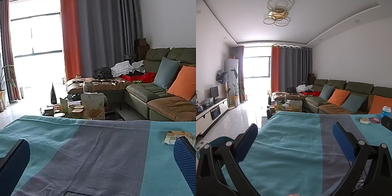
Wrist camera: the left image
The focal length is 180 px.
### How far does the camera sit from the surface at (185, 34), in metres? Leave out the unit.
2.14

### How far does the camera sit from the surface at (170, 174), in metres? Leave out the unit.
0.24

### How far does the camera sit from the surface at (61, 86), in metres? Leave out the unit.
3.87

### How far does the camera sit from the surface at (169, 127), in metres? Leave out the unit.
0.37

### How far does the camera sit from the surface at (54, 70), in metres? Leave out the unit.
3.83

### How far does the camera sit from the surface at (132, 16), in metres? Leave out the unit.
3.49

